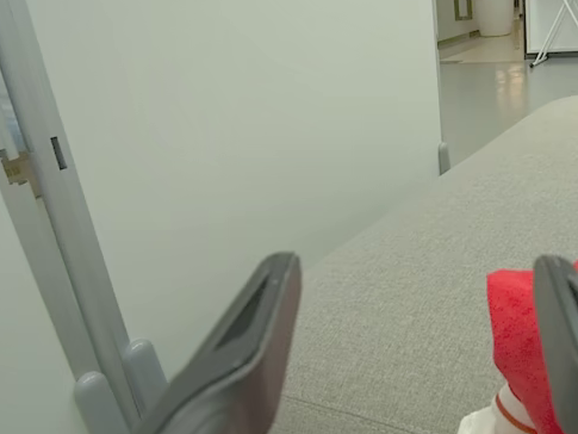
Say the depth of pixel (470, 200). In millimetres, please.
631mm.
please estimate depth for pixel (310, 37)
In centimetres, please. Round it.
93cm.
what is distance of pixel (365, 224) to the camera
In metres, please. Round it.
1.11m.
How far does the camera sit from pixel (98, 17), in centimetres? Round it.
66cm.
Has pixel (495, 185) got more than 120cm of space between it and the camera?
Nope.
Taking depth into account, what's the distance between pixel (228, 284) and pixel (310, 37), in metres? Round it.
0.40m.
